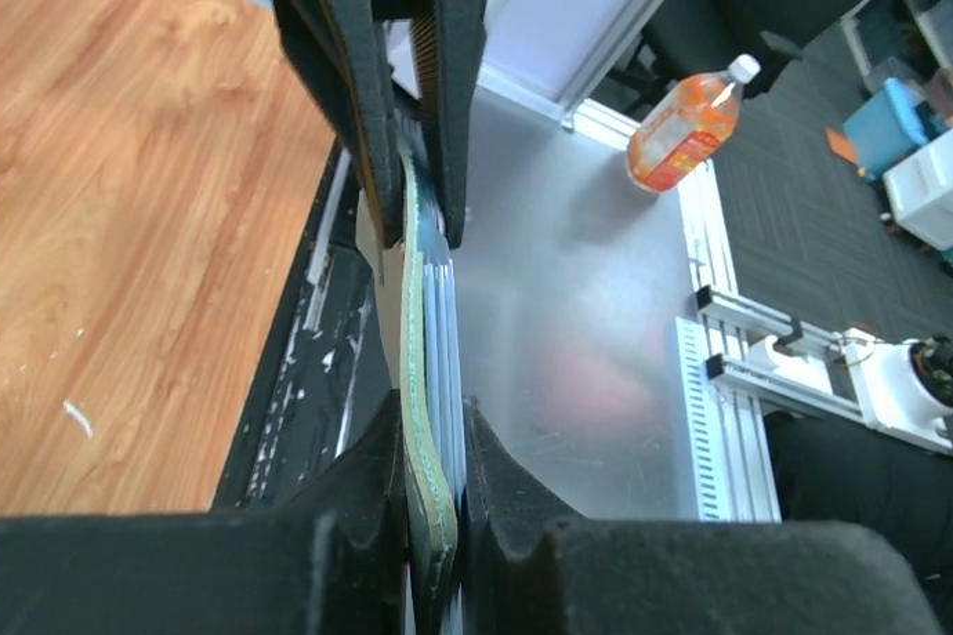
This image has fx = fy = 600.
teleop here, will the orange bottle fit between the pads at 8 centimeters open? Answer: No.
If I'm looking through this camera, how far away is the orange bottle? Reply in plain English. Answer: It's about 77.7 centimeters away.
